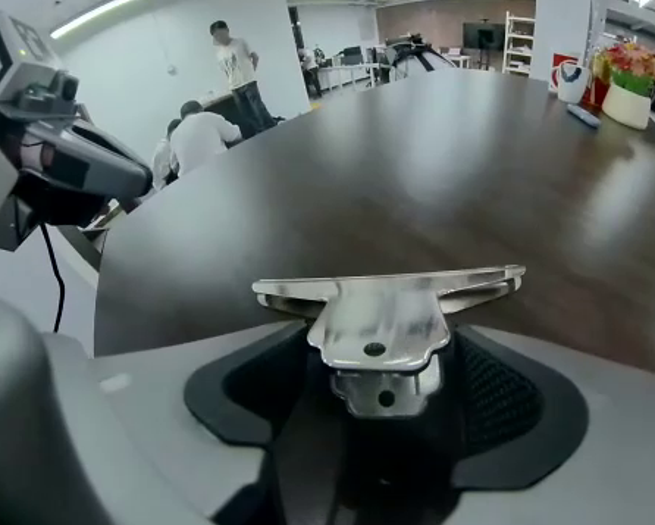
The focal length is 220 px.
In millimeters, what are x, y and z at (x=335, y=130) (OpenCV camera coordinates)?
(5, -206, 312)

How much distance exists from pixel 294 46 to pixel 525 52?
4.443 meters

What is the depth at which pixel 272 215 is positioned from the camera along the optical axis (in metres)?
0.209

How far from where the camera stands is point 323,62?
3.873m

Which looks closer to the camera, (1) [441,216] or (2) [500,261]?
(2) [500,261]

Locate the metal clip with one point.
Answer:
(384, 293)

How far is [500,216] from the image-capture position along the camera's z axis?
0.426ft

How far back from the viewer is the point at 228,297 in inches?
6.38

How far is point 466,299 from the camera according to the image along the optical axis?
0.091 metres

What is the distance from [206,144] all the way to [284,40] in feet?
8.818

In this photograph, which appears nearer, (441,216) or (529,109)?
(441,216)

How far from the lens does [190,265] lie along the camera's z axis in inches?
7.87

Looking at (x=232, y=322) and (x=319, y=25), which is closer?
(x=232, y=322)

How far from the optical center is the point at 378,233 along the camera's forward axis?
0.157 m

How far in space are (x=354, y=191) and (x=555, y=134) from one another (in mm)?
304

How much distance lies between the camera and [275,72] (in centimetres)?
269.4

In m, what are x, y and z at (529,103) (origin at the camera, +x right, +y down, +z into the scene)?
(0.378, -0.302, 0.243)

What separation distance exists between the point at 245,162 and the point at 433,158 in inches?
10.49
